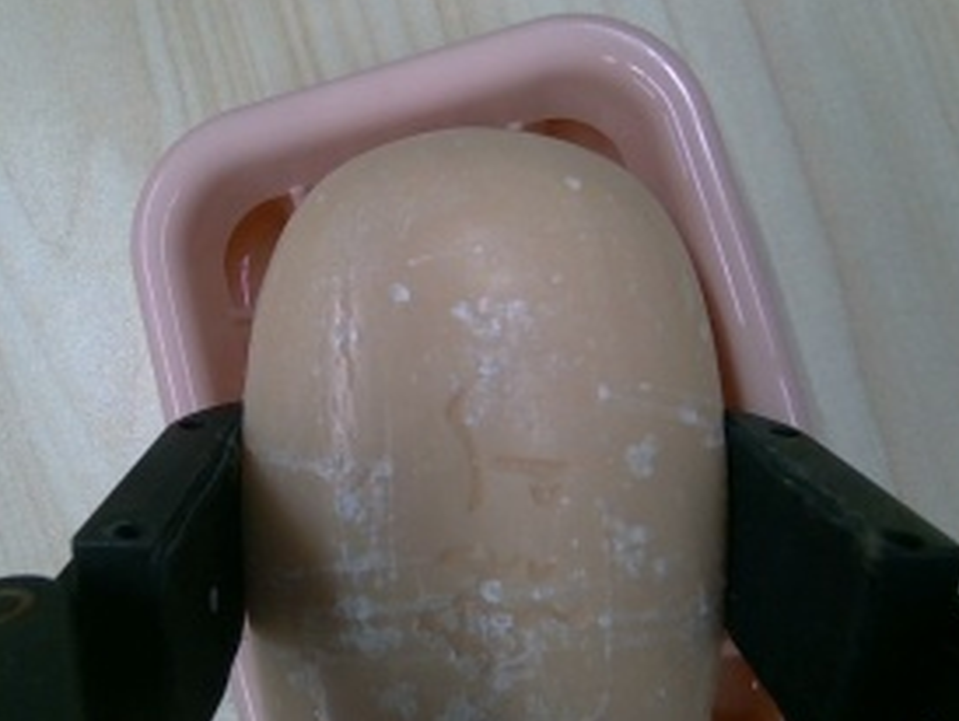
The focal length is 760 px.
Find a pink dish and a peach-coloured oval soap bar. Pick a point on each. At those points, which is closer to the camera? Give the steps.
Pink dish: at (575, 78), depth ≈ 10.7 cm
Peach-coloured oval soap bar: at (488, 467), depth ≈ 7.4 cm
Comparison: 7.4 < 10.7
Closer: peach-coloured oval soap bar
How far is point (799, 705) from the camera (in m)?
0.074
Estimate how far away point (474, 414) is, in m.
0.074
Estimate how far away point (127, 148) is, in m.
0.145
